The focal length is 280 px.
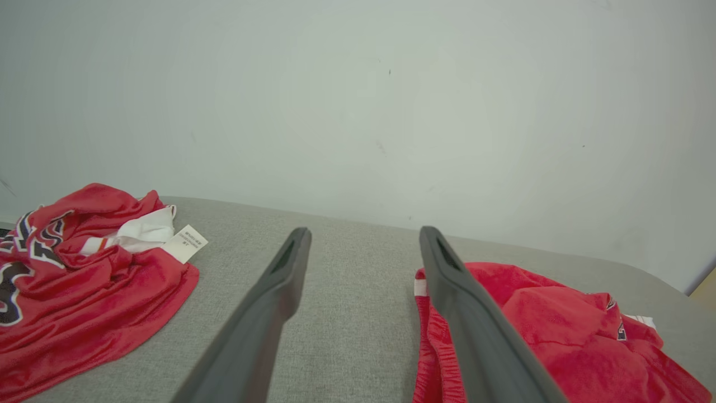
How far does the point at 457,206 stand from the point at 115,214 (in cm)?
70.8

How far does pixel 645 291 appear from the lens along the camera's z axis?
442 millimetres

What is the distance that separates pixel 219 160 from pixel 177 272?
459 millimetres

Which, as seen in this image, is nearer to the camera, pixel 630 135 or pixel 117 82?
pixel 117 82

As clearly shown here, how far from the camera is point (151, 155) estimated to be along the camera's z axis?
62.1 centimetres

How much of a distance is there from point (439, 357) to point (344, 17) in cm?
59.5

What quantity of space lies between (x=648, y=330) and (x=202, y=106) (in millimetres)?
785

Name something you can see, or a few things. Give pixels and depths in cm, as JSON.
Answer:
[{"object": "garment", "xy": [547, 341], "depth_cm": 22.1}]

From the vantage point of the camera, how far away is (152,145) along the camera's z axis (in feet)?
2.006

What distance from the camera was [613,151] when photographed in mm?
733

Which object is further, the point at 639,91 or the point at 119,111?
the point at 639,91

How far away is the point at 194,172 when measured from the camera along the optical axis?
2.118 ft

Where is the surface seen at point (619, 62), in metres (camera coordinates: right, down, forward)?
(0.645, -0.320, 0.639)

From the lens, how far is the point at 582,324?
0.229 m

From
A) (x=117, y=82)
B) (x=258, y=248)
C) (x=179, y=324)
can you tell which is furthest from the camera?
(x=117, y=82)

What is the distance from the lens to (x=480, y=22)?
22.73 inches

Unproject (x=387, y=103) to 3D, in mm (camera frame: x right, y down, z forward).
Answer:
(74, -204, 626)

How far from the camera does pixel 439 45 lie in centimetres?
58.8
